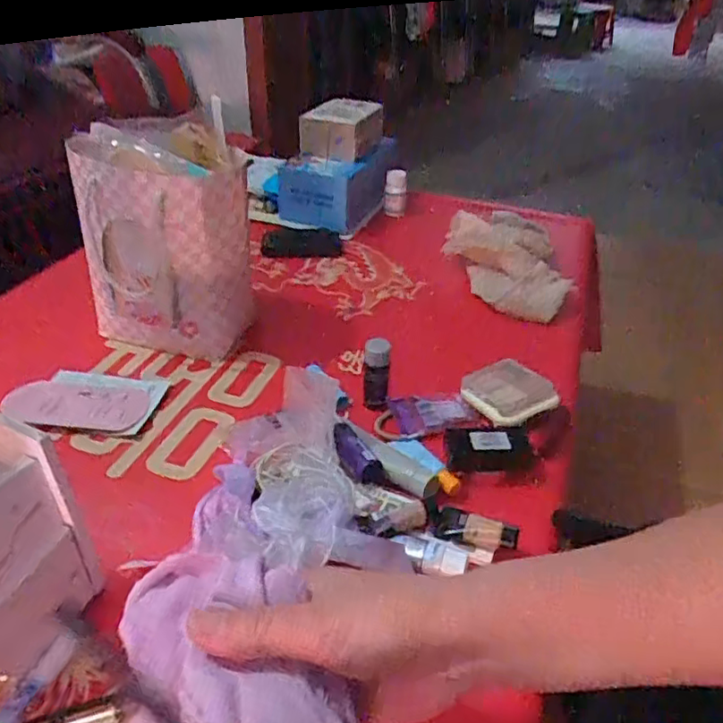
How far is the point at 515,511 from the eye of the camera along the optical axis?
19.22 inches

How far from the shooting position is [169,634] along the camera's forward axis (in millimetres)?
303

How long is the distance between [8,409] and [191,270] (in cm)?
20.2

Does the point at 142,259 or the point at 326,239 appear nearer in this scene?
the point at 142,259

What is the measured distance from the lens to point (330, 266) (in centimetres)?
79.4

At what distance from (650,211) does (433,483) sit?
0.295m

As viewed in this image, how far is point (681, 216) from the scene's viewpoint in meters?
0.523

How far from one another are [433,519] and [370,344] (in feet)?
0.534

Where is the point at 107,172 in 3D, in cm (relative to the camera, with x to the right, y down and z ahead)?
(-22.0, -16.4, 52.0)

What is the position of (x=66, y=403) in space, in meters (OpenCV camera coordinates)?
(-0.266, 0.038, 0.542)

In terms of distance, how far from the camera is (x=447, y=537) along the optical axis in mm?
439

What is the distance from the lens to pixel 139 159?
504 mm

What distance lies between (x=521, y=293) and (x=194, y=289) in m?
0.360

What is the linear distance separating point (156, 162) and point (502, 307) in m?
0.402

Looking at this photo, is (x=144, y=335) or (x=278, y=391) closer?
(x=278, y=391)

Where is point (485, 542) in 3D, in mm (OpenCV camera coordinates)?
(89, 130, 432)

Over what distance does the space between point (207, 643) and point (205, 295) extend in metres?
0.377

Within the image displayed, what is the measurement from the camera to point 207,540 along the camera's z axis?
1.317 feet

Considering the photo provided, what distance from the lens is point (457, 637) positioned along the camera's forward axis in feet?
0.866

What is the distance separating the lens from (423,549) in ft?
1.413

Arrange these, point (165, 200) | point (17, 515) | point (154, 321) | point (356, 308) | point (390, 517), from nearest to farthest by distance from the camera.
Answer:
point (17, 515), point (390, 517), point (165, 200), point (154, 321), point (356, 308)

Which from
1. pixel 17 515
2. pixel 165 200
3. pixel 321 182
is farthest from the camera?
pixel 321 182

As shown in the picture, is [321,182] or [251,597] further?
[321,182]
